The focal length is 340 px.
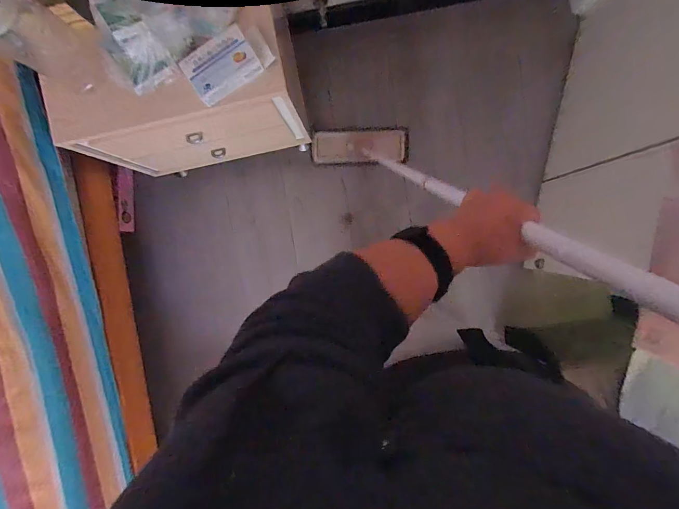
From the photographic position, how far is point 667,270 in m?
0.499

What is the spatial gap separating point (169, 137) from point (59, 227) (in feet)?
1.181

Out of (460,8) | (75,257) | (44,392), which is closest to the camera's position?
(44,392)

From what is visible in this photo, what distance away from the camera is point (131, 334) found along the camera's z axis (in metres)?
0.918

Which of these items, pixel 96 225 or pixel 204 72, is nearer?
pixel 204 72

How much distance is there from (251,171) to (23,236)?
60.3 cm

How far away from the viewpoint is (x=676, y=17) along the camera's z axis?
2.584 ft

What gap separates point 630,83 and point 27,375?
160.5cm

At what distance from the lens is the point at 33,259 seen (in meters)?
0.722

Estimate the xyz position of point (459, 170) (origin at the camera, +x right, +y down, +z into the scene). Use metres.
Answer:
(0.418, -0.291, 1.172)

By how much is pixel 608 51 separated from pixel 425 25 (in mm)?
521

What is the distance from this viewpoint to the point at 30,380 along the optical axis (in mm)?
697

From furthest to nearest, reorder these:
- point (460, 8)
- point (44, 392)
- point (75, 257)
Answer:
point (460, 8) → point (75, 257) → point (44, 392)

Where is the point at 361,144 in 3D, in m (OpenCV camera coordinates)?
(0.071, -0.356, 1.090)

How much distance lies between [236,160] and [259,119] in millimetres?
150

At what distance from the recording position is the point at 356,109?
1162mm

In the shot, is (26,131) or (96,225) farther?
(96,225)

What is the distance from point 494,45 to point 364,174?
0.552 meters

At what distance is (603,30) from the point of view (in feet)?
3.090

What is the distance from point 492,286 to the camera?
3.557 feet

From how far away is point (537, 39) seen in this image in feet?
3.303

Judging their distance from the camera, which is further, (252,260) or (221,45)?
(252,260)

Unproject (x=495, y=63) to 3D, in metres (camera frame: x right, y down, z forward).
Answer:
(0.487, -0.598, 1.054)
